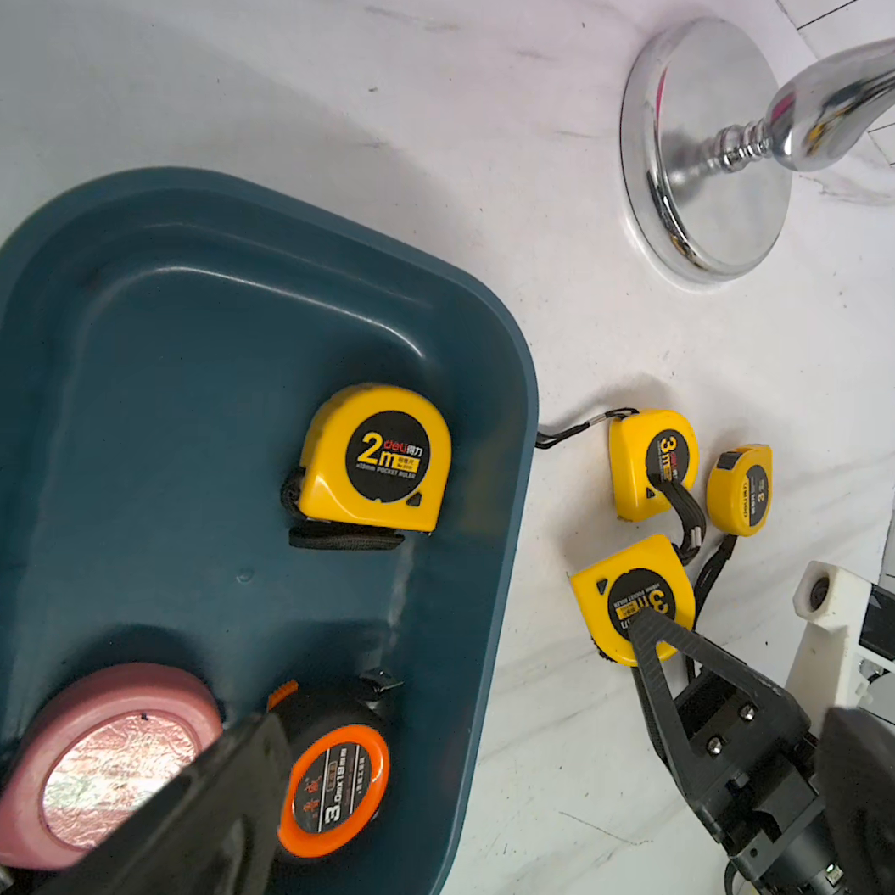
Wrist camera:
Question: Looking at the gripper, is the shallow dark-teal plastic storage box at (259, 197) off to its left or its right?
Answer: Left

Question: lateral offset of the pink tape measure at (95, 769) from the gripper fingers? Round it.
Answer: 14 cm left

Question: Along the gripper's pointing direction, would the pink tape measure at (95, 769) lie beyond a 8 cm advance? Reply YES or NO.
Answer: NO

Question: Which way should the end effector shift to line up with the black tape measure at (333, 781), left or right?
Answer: Left

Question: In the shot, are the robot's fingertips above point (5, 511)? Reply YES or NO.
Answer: NO

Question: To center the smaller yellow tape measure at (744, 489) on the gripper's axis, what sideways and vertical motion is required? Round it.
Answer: 14 cm right, 13 cm down

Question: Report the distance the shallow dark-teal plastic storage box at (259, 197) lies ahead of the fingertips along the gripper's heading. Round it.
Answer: 11 cm

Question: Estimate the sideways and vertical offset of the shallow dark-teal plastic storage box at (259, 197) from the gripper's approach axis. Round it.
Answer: 8 cm left, 7 cm up

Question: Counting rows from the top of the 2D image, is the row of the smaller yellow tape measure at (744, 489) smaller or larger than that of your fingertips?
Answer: Smaller

